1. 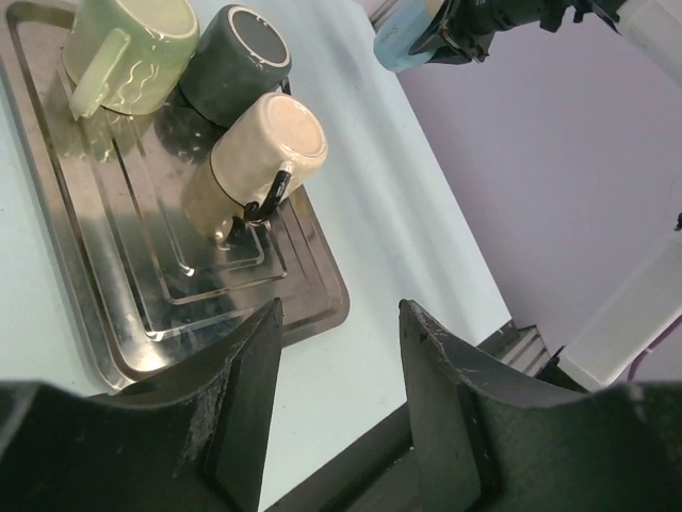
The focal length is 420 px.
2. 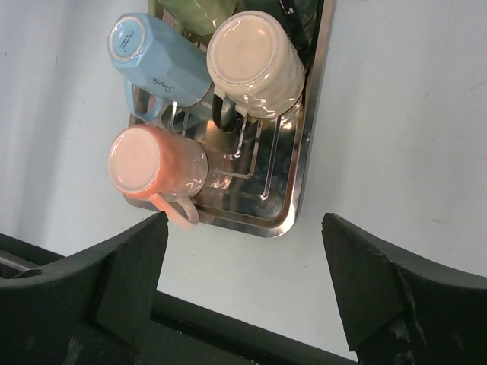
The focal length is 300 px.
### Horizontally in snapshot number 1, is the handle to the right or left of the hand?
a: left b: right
a: left

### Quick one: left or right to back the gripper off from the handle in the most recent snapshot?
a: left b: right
b: right

